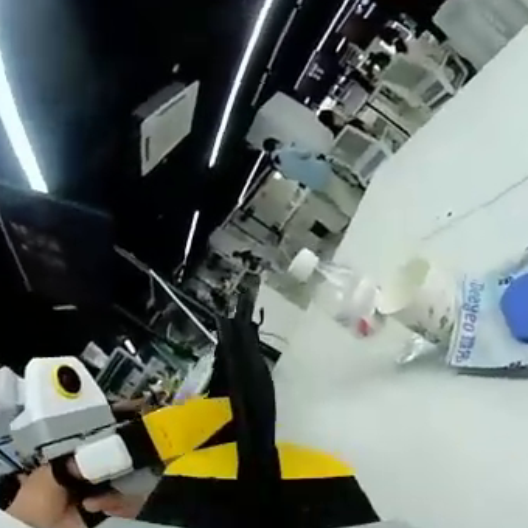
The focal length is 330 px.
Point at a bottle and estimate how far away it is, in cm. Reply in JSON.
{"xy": [347, 294], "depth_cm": 32.6}
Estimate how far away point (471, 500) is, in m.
0.16
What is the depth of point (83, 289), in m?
0.94
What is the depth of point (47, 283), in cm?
94.0
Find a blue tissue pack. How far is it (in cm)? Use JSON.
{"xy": [505, 317], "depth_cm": 22.3}
